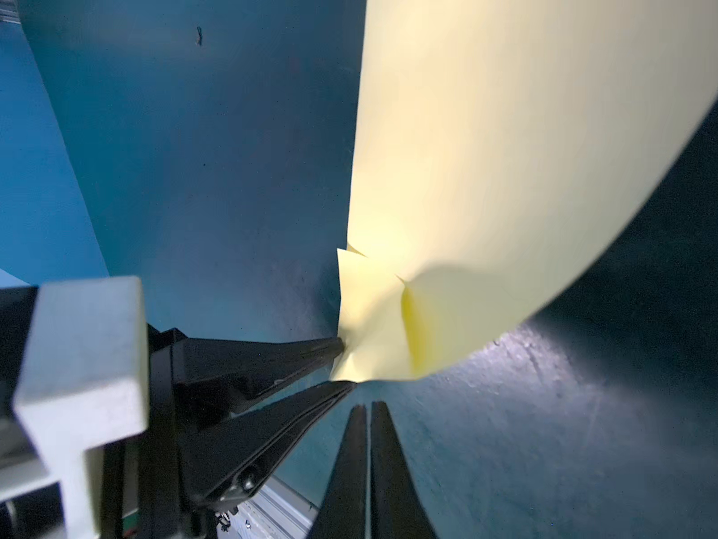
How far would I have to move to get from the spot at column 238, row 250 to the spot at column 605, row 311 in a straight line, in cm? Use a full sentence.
distance from the spot at column 238, row 250 to the spot at column 605, row 311 is roughly 21.3cm
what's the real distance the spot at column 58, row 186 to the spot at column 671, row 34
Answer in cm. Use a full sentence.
From the spot at column 58, row 186 to the spot at column 671, row 34 it is 82.8cm.
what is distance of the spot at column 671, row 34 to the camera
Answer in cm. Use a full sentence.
The range from the camera to the spot at column 671, row 34 is 6.3cm.
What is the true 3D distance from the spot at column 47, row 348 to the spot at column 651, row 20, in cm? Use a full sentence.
From the spot at column 47, row 348 to the spot at column 651, row 20 it is 15.8cm.
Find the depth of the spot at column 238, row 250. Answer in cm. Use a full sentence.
The image puts the spot at column 238, row 250 at a depth of 22.5cm.
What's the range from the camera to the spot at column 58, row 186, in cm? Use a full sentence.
The spot at column 58, row 186 has a depth from the camera of 56.9cm.
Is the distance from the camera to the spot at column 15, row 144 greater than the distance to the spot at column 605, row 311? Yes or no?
yes
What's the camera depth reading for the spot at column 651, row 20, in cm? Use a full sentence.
Looking through the camera, the spot at column 651, row 20 is about 6.4cm away.
